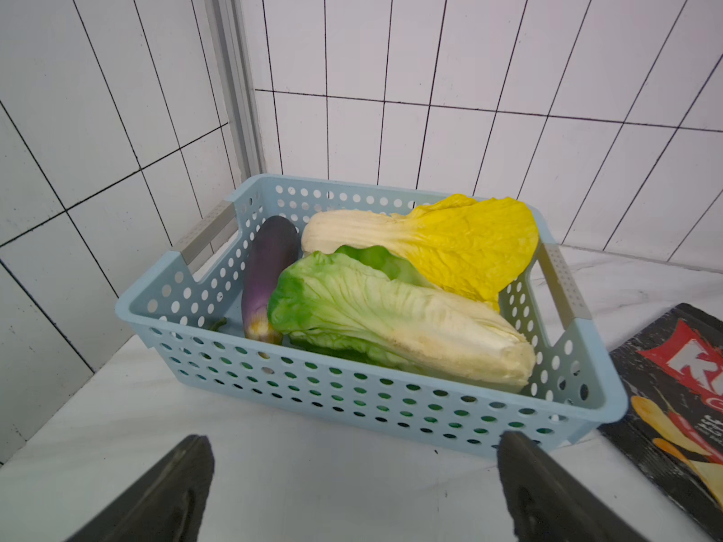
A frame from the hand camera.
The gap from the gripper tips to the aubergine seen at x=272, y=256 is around 0.190 meters.
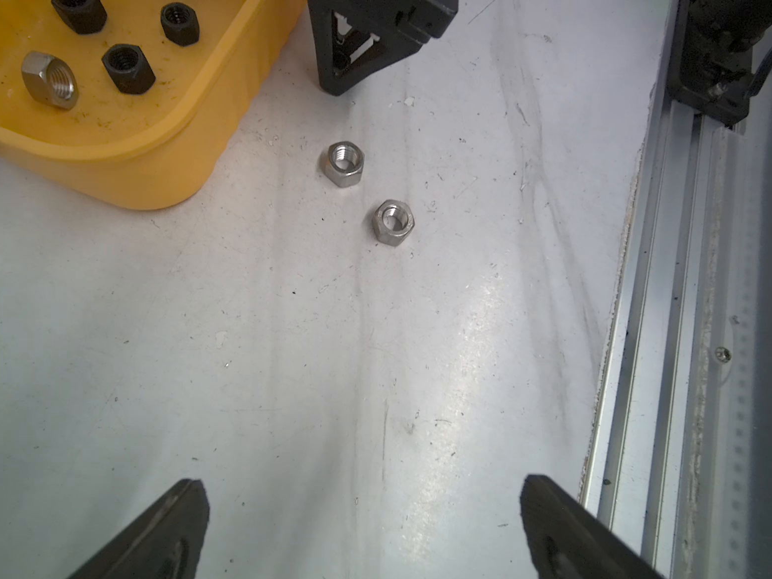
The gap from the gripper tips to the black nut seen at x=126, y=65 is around 0.255 meters.
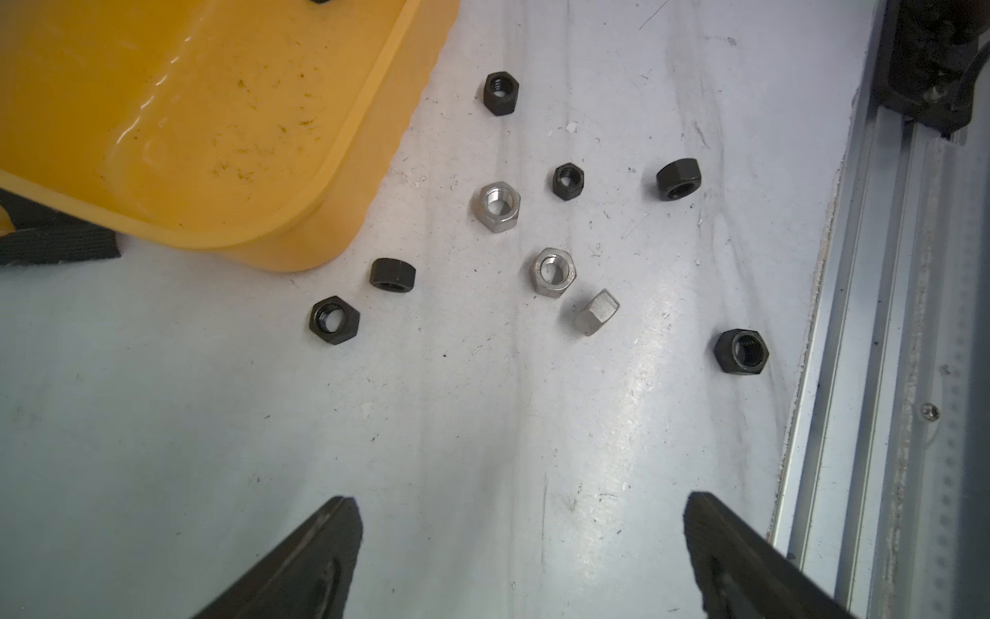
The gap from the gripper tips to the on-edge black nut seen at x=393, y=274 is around 0.118 meters.
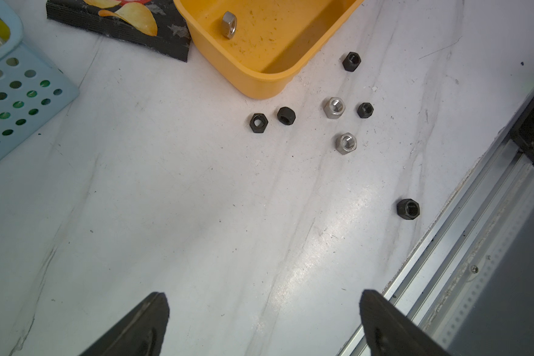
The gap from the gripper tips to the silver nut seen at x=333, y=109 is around 0.259 meters.
